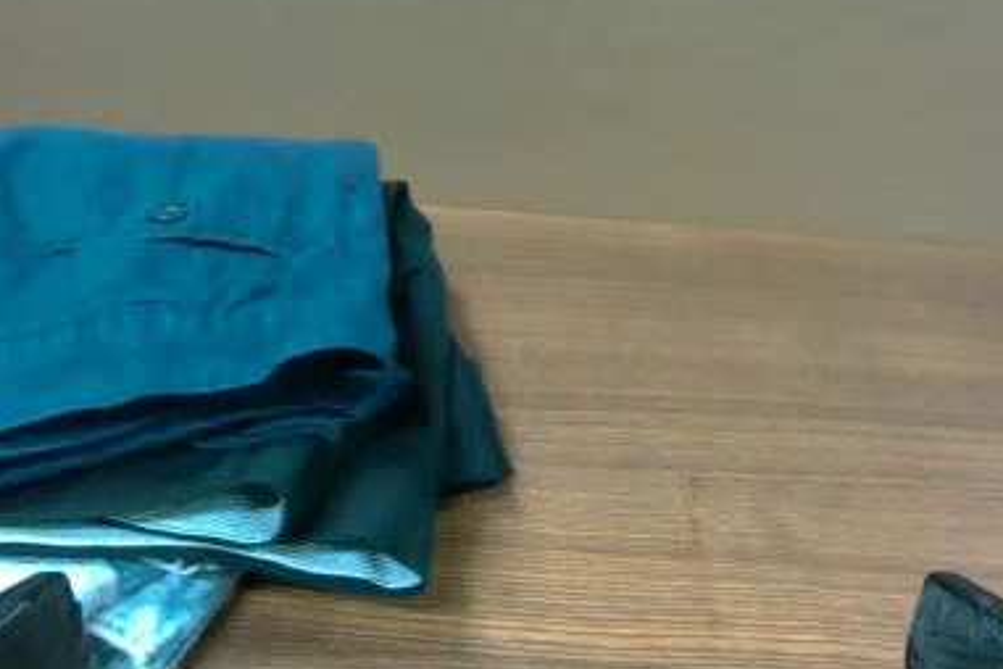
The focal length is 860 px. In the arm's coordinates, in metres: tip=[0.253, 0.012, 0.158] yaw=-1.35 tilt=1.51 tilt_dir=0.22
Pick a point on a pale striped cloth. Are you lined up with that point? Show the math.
Pale striped cloth: at (151, 620)
Going straight down, the gripper lands: below the picture
Offset right in the picture ≈ -0.098 m
Offset up in the picture ≈ 0.116 m
Picture right, in the arm's axes = (cos(yaw), sin(yaw)) = (cos(-1.35), sin(-1.35)) = (0.219, -0.976)
Picture up, in the arm's axes = (-sin(yaw), cos(yaw)) = (0.976, 0.219)
Move = offset right × picture right + offset up × picture up = -0.098 × (0.219, -0.976) + 0.116 × (0.976, 0.219) = (0.092, 0.121) m
New position = tip + move = (0.253, 0.012) + (0.092, 0.121) = (0.345, 0.133) m
Distance to move = √(0.092² + 0.121²) = 0.152 m
Lined up (within 0.02 m)? 0.152 ≥ 0.02, so no
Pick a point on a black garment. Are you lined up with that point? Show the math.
Black garment: at (438, 406)
Going straight down, the gripper lands: below the picture
Offset right in the picture ≈ -0.016 m
Offset up in the picture ≈ 0.200 m
Picture right, in the arm's axes = (cos(yaw), sin(yaw)) = (cos(-1.35), sin(-1.35)) = (0.219, -0.976)
Picture up, in the arm's axes = (-sin(yaw), cos(yaw)) = (0.976, 0.219)
Move = offset right × picture right + offset up × picture up = -0.016 × (0.219, -0.976) + 0.200 × (0.976, 0.219) = (0.192, 0.059) m
New position = tip + move = (0.253, 0.012) + (0.192, 0.059) = (0.445, 0.071) m
Distance to move = √(0.192² + 0.059²) = 0.201 m
Lined up (within 0.02 m)? 0.201 ≥ 0.02, so no
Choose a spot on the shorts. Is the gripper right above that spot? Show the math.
Shorts: at (30, 288)
Going straight down, the gripper lands: below the picture
Offset right in the picture ≈ -0.162 m
Offset up in the picture ≈ 0.200 m
Picture right, in the arm's axes = (cos(yaw), sin(yaw)) = (cos(-1.35), sin(-1.35)) = (0.219, -0.976)
Picture up, in the arm's axes = (-sin(yaw), cos(yaw)) = (0.976, 0.219)
Move = offset right × picture right + offset up × picture up = -0.162 × (0.219, -0.976) + 0.200 × (0.976, 0.219) = (0.160, 0.202) m
New position = tip + move = (0.253, 0.012) + (0.160, 0.202) = (0.413, 0.214) m
Distance to move = √(0.160² + 0.202²) = 0.258 m
Lined up (within 0.02 m)? 0.258 ≥ 0.02, so no
